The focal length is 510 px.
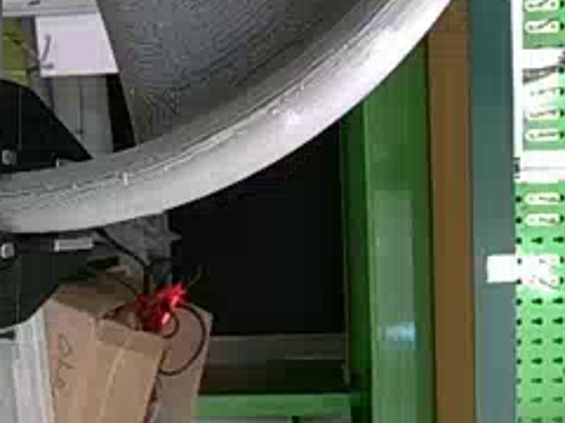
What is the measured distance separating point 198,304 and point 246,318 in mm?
127

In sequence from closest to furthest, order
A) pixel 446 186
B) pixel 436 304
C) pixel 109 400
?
pixel 446 186, pixel 436 304, pixel 109 400

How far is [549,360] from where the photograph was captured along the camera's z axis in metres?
1.227

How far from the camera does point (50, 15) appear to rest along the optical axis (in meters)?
0.872

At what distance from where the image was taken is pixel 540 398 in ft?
4.064

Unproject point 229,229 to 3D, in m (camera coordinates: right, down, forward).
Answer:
(-0.133, 0.044, 1.294)

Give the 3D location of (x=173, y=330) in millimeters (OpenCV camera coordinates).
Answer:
(-179, 195, 842)

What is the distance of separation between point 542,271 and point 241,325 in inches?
29.93

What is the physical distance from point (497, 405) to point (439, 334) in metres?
0.117

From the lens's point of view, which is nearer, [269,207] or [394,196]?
[394,196]

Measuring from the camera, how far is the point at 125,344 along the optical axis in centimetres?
69.4

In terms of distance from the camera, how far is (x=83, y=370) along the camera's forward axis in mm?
699

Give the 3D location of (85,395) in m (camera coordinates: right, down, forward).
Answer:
(-0.268, 0.252, 0.701)

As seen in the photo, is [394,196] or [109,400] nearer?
[394,196]

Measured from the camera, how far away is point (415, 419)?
1.602ft

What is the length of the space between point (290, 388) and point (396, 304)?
788 mm

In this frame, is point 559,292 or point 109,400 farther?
point 559,292

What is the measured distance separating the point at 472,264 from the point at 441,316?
12.7 cm

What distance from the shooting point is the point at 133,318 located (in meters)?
0.740

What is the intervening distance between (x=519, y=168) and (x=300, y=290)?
0.970 meters

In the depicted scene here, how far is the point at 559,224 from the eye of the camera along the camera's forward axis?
119.1 centimetres

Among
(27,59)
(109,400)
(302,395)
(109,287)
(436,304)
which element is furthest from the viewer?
(302,395)

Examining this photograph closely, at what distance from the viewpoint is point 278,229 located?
1.287m
